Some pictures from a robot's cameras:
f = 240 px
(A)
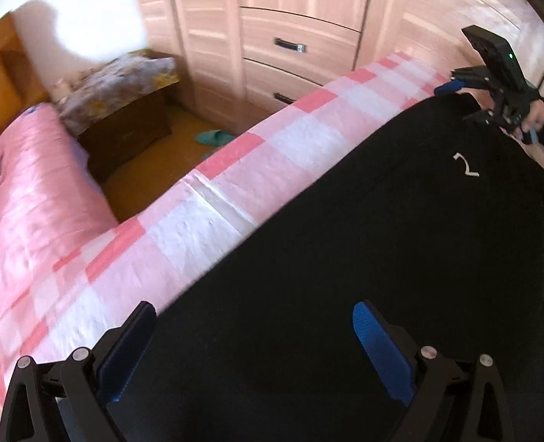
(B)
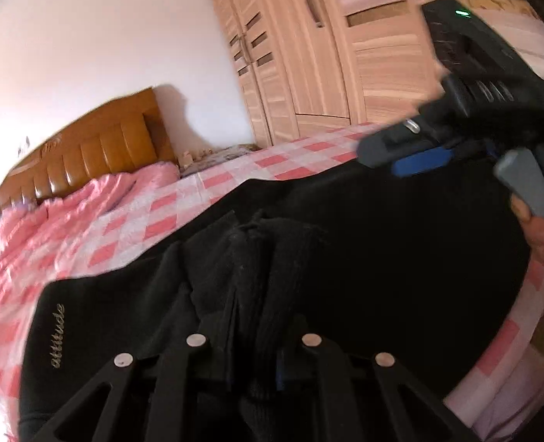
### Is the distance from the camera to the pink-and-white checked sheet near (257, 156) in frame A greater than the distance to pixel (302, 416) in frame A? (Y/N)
Y

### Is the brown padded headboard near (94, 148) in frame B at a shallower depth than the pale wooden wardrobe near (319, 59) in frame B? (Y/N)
N

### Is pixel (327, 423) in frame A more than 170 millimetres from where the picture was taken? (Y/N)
N

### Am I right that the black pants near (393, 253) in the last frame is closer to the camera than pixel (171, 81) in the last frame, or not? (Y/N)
Y

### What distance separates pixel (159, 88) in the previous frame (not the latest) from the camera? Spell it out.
eight hundred fifty-eight millimetres

